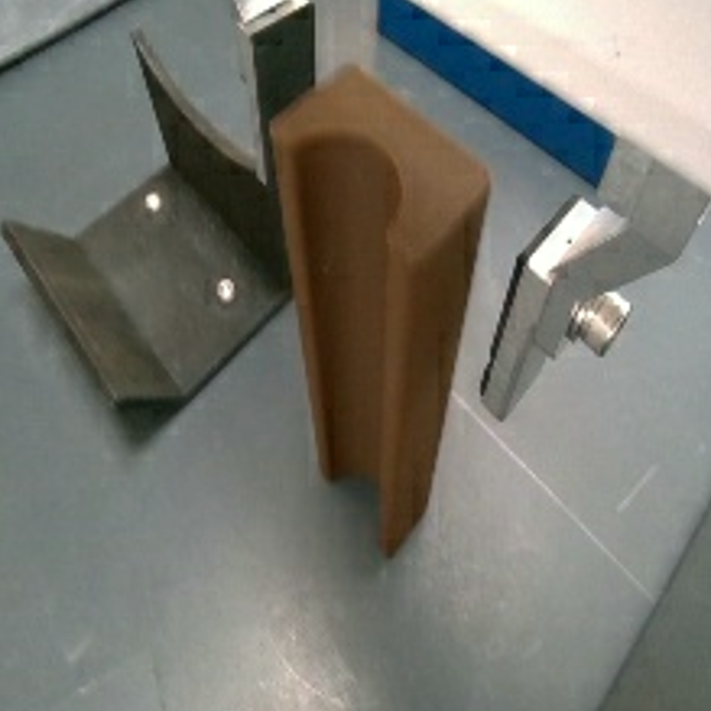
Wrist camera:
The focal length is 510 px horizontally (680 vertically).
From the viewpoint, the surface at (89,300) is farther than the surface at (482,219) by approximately 14.8 cm.
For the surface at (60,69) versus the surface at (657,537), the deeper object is the surface at (60,69).
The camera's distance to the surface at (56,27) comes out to 40.2 cm.
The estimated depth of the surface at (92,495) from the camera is 24.3 cm.
